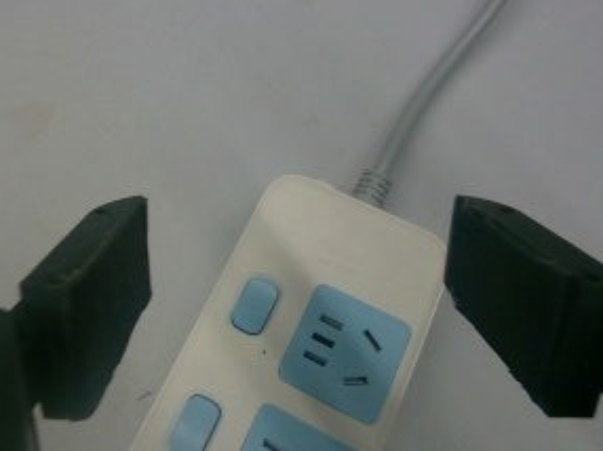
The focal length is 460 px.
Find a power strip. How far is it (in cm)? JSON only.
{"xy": [292, 371], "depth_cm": 14.5}
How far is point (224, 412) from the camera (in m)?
0.14
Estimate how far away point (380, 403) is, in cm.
14.0
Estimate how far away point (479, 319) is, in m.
0.09
